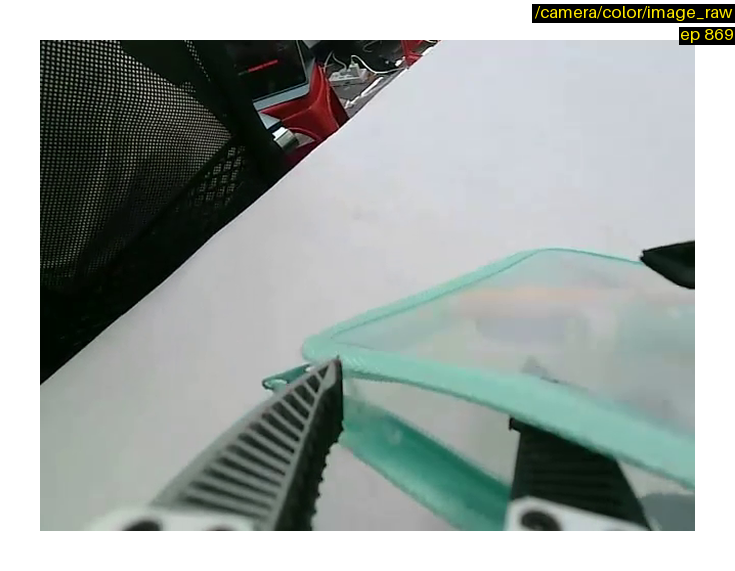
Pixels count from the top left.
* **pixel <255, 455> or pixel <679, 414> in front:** Pixel <255, 455>.
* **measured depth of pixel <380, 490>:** 22.3 cm.
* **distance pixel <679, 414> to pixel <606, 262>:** 8.6 cm.
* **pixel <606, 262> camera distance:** 23.0 cm.
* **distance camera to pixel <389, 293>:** 27.5 cm.
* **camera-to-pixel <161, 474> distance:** 25.8 cm.
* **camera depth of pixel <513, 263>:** 25.7 cm.
